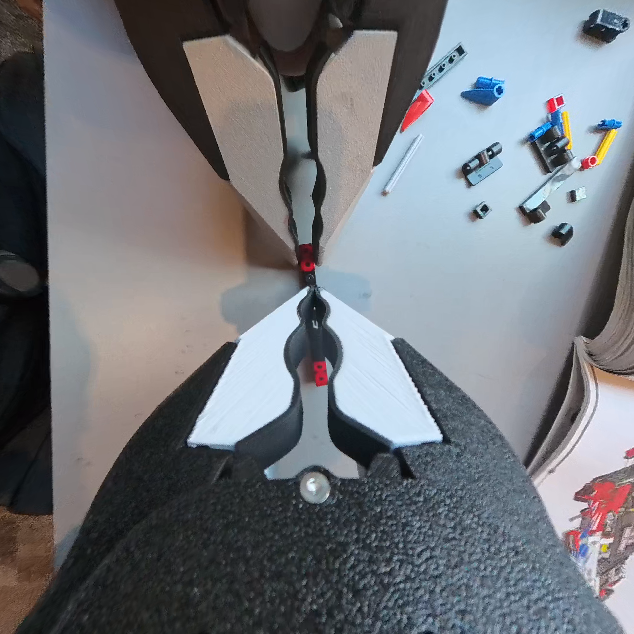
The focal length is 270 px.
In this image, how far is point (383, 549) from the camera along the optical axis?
1.72 inches

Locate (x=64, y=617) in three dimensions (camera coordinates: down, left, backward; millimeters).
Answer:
(43, 36, -38)

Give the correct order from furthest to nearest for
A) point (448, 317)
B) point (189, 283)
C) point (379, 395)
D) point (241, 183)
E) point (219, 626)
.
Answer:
point (448, 317) → point (189, 283) → point (241, 183) → point (379, 395) → point (219, 626)

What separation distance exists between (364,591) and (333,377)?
4.9 centimetres

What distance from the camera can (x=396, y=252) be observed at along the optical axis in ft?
0.569

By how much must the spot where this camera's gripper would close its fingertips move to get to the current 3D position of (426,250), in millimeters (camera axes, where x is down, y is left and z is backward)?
(-30, -73, -23)

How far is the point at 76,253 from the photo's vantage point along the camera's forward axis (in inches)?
5.91

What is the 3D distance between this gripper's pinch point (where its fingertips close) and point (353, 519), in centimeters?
11.7

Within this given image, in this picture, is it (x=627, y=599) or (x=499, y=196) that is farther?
(x=627, y=599)

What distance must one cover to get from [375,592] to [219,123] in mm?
129

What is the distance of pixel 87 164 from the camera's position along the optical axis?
145mm

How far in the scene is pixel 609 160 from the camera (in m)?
0.182

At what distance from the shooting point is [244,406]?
0.236 ft

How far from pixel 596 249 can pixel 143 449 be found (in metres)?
0.284

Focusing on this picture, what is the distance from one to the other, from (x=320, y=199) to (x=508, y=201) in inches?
5.52

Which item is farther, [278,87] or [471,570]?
[278,87]

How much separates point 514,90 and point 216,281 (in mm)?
221

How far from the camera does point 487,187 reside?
17.5 cm

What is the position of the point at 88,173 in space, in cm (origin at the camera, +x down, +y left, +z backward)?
(-7.8, 12.5, -14.5)

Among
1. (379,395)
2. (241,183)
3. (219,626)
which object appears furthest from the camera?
(241,183)

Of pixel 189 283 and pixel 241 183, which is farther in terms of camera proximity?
pixel 189 283

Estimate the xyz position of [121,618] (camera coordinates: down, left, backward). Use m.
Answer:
(0.042, 0.027, -0.037)

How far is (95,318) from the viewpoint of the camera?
0.512 ft

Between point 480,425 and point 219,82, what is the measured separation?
12.7 centimetres

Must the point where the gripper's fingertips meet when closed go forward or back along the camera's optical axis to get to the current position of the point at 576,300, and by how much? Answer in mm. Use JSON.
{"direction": "forward", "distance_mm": 41}

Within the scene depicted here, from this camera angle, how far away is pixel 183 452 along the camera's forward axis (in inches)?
2.40

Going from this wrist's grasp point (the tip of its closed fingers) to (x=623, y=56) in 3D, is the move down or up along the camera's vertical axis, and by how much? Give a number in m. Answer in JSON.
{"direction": "up", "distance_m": 0.155}
